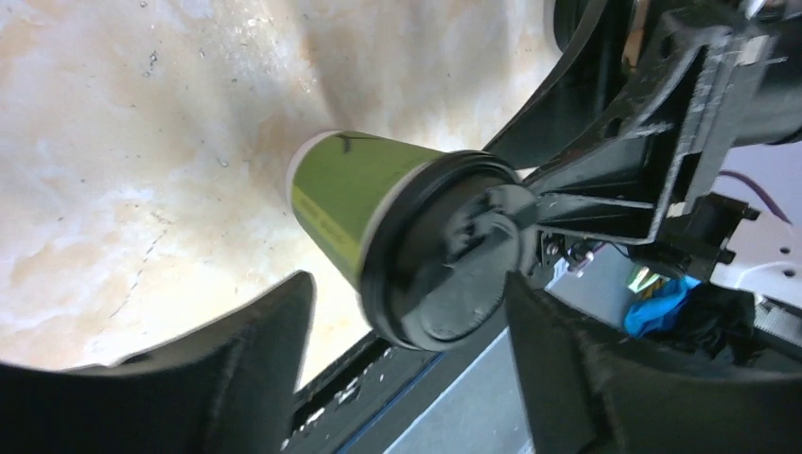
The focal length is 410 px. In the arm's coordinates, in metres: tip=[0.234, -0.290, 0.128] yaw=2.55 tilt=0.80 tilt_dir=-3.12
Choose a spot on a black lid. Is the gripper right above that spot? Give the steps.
Black lid: at (446, 248)
Spot straight below the gripper: (407, 280)
Error right in the image ≈ 0.012 m
Error up in the image ≈ 0.011 m
Image right, in the arm's axes = (cos(yaw), sin(yaw)) = (cos(2.55), sin(2.55)) = (-0.830, 0.558)
Image up, in the arm's axes = (-sin(yaw), cos(yaw)) = (-0.558, -0.830)
Move = error right × image right + error up × image up = 0.012 × (-0.830, 0.558) + 0.011 × (-0.558, -0.830) = (-0.016, -0.002) m
Goal = tip + move = (0.234, -0.290) + (-0.016, -0.002) = (0.218, -0.292) m
Length of the move = √((-0.016)² + (-0.002)²) = 0.016 m
Lined up (within 0.02 m)? 0.016 < 0.02, so yes
